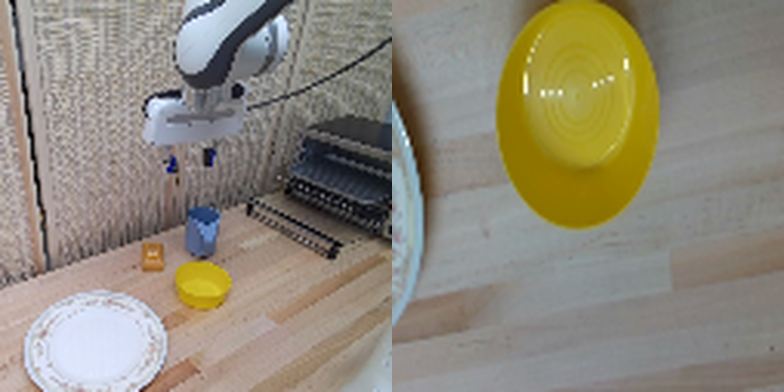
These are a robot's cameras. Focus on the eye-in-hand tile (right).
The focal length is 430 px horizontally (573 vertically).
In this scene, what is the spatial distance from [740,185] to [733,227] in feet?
0.10

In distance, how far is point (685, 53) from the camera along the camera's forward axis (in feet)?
1.13

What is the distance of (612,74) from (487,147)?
4.55 inches

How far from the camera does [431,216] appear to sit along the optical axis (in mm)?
386

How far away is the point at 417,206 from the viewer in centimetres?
36.9

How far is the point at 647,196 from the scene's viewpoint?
0.38 m

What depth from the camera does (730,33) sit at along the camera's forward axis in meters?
0.34

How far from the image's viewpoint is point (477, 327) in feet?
1.38

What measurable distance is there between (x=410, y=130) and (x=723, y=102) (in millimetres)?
261

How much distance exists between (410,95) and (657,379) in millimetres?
310

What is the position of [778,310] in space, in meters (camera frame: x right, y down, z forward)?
(0.183, 0.082, 0.418)

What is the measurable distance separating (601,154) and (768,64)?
14.2cm

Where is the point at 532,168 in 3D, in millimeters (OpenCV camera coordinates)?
(-46, -17, 354)

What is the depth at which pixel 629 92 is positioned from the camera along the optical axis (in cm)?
35.0

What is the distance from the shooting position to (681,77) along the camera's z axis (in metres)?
0.35

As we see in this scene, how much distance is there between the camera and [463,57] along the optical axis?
34.3 cm

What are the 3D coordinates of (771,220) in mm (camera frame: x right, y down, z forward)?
(164, 16, 389)

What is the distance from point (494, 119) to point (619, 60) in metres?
0.11
